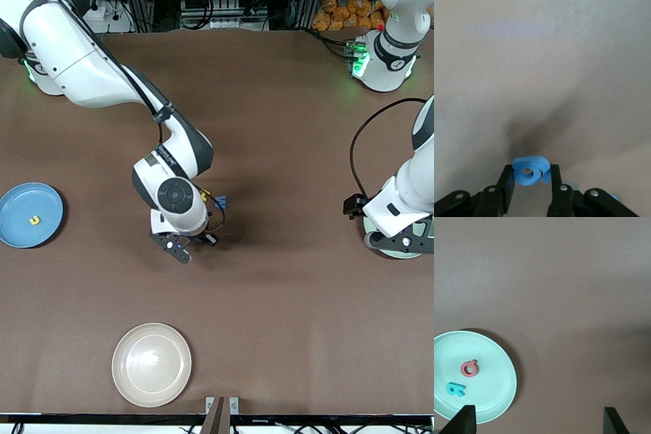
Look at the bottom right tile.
The lateral move that lines the hand up with the mint plate at (434, 360) is 0.230m left.
The red letter at (468, 367) lies at roughly 0.433m from the camera.
Ignoring sideways offset, the mint plate at (434, 360) is ahead of the fingertips along the tool axis by 0.268m.
In camera coordinates, the teal letter at (455, 389) has a depth of 0.445m.
The side of the gripper that the teal letter at (455, 389) is on is the left.
